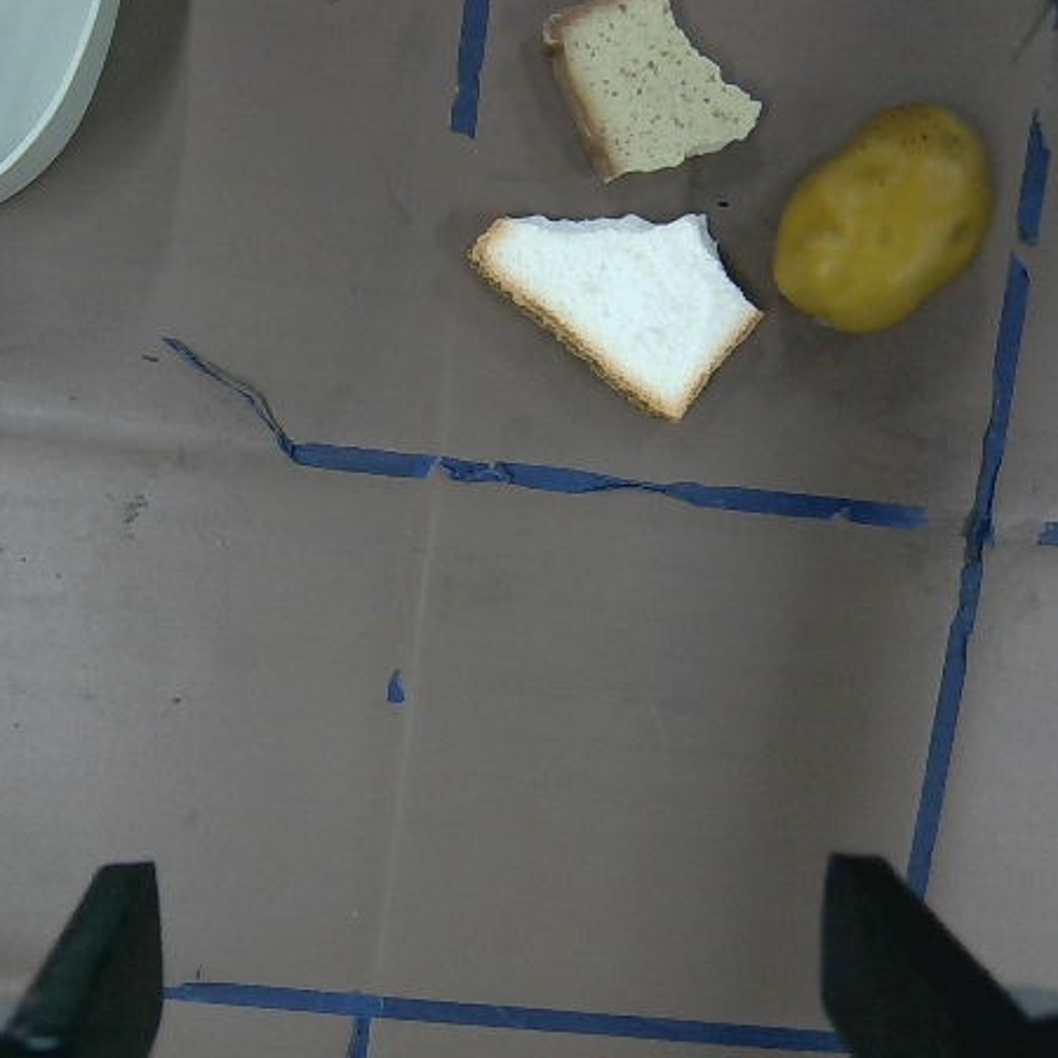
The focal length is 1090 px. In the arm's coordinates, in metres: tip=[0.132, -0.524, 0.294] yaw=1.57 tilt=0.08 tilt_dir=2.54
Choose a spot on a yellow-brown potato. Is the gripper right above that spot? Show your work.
Yellow-brown potato: pixel (882, 215)
Where the gripper would land: (408, 597)
Offset right in the image ≈ 0.176 m
Offset up in the image ≈ 0.145 m
Image right, in the arm's axes = (cos(yaw), sin(yaw)) = (cos(1.57), sin(1.57)) = (0.001, 1.000)
Image up, in the arm's axes = (-sin(yaw), cos(yaw)) = (-1.000, 0.001)
Move = offset right × image right + offset up × image up = 0.176 × (0.001, 1.000) + 0.145 × (-1.000, 0.001) = (-0.145, 0.176) m
New position = tip + move = (0.132, -0.524) + (-0.145, 0.176) = (-0.013, -0.348) m
Length of the move = √((-0.145)² + 0.176²) = 0.228 m
Lined up (within 0.02 m)? 0.228 ≥ 0.02, so no
